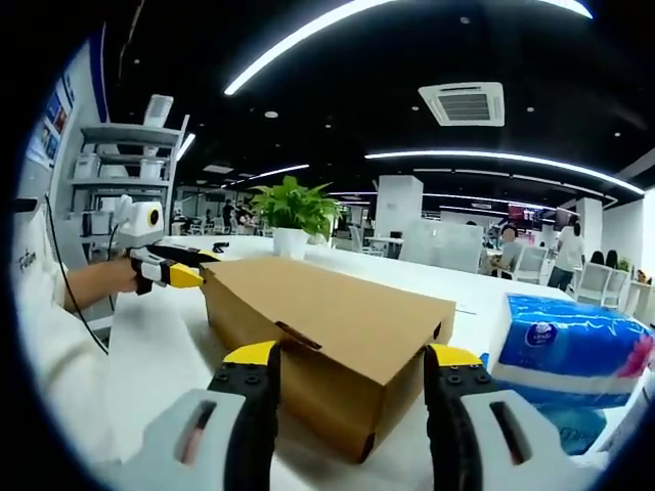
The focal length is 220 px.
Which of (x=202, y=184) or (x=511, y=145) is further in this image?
(x=202, y=184)

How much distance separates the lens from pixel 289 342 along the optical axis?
11.4cm

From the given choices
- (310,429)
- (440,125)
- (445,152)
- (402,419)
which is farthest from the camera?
(445,152)

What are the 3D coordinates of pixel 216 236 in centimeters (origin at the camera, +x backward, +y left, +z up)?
(-148.3, 101.6, 9.7)

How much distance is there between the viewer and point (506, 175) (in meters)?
3.80

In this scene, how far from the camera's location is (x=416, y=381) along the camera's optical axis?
0.369ft

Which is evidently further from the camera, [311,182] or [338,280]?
[311,182]

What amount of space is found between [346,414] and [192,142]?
528.8 cm

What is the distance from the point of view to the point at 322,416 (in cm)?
10.3

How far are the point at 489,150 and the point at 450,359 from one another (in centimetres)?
422.6

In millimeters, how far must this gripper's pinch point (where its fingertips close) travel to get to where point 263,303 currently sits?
80

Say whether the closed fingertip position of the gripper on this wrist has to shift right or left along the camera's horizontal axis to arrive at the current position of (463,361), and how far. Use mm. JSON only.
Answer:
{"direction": "right", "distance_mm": 42}

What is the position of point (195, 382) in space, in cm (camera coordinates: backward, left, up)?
(-14.3, 14.7, -13.1)

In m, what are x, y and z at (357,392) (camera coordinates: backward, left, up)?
(-0.084, -0.006, -0.067)

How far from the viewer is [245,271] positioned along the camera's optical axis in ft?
0.76

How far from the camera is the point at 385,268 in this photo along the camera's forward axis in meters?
0.88

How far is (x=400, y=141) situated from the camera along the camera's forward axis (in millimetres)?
3544

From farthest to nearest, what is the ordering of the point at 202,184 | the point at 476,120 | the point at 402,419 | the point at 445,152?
1. the point at 202,184
2. the point at 445,152
3. the point at 476,120
4. the point at 402,419

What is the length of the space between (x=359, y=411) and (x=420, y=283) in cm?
62.1

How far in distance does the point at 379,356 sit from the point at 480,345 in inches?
10.89

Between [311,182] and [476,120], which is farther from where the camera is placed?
[311,182]

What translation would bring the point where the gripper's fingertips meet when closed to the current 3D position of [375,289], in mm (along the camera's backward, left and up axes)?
(-71, -17, 17)

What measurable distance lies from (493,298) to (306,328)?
2.013 feet

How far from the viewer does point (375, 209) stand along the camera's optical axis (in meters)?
5.72

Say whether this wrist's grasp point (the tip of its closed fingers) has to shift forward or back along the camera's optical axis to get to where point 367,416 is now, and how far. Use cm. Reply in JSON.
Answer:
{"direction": "back", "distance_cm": 4.6}

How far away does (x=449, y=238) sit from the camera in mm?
1078

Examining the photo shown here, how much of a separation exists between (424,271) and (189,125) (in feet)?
14.30
